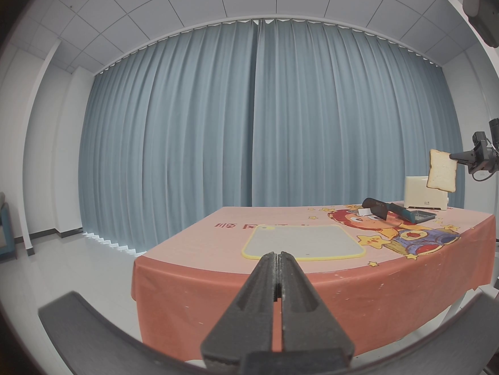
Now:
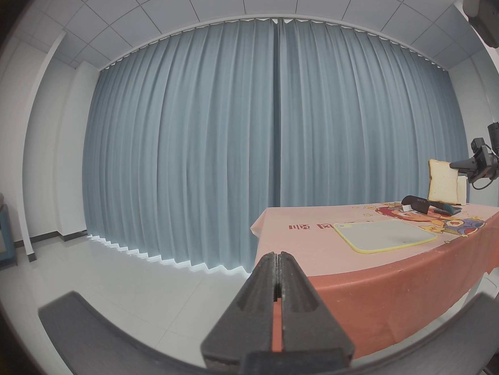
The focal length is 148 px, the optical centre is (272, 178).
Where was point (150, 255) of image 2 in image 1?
[137, 251]
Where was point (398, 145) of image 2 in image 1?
[382, 144]
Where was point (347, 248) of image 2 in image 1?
[239, 250]
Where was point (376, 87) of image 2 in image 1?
[358, 84]
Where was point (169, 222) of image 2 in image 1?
[153, 220]
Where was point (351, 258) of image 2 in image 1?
[228, 259]
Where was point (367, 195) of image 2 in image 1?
[345, 195]
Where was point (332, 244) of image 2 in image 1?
[231, 243]
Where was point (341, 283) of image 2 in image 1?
[188, 276]
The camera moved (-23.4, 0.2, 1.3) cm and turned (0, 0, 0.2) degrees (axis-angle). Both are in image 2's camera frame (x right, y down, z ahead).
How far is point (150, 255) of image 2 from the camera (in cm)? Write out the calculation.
Match in image 1: (137, 251)
Lens distortion: too large to triangulate
Estimated depth: about 128.2 cm
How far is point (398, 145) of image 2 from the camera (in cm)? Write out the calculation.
Match in image 1: (382, 144)
Lens distortion: too large to triangulate
Estimated depth: about 126.3 cm
